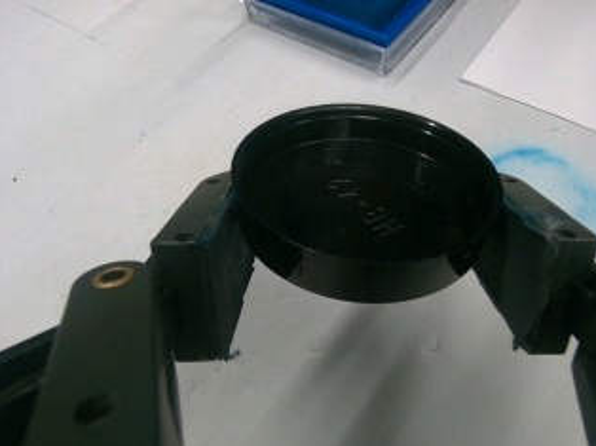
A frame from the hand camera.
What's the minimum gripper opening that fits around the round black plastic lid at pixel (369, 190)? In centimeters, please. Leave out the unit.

4.8

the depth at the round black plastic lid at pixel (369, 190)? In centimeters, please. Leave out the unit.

9.0

